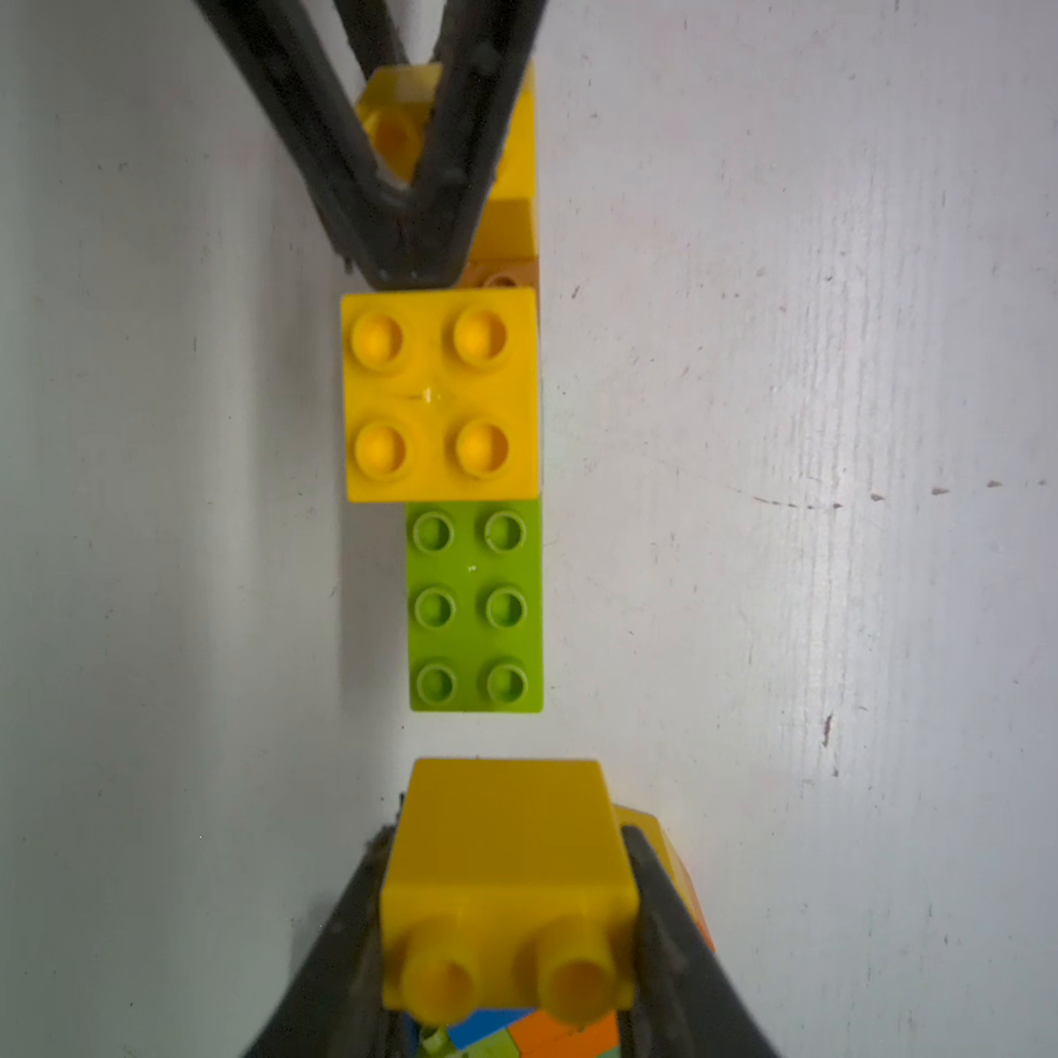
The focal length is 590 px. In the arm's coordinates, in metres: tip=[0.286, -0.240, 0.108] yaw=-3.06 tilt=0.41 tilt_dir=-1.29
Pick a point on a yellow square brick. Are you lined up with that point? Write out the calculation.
Yellow square brick: at (506, 917)
Going straight down, the gripper lands at: (513, 858)
Offset right in the image ≈ 0.002 m
Offset up in the image ≈ 0.008 m (as if seen from straight overhead; perspective puts the point's pixel below the landing spot)
Image right, in the arm's axes = (cos(yaw), sin(yaw)) = (cos(-3.06), sin(-3.06)) = (-0.997, -0.082)
Image up, in the arm's axes = (-sin(yaw), cos(yaw)) = (0.082, -0.997)
Move = offset right · image right + offset up · image up = 0.002 · (-0.997, -0.082) + 0.008 · (0.082, -0.997) = (-0.001, -0.008) m
Target = tip + move = (0.286, -0.240) + (-0.001, -0.008) = (0.285, -0.248) m
Length of the move = √((-0.001)² + (-0.008)²) = 0.008 m
Lined up (within 0.02 m)? 0.008 < 0.02, so yes
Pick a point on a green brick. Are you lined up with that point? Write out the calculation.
Green brick: at (475, 604)
Going straight down, the gripper lands at: (513, 858)
Offset right in the image ≈ -0.008 m
Offset up in the image ≈ 0.035 m
Image right, in the arm's axes = (cos(yaw), sin(yaw)) = (cos(-3.06), sin(-3.06)) = (-0.997, -0.082)
Image up, in the arm's axes = (-sin(yaw), cos(yaw)) = (0.082, -0.997)
Move = offset right · image right + offset up · image up = -0.008 · (-0.997, -0.082) + 0.035 · (0.082, -0.997) = (0.011, -0.034) m
Target = tip + move = (0.286, -0.240) + (0.011, -0.034) = (0.297, -0.274) m
Length of the move = √(0.011² + (-0.034)²) = 0.036 m
Lined up (within 0.02 m)? 0.036 ≥ 0.02, so no
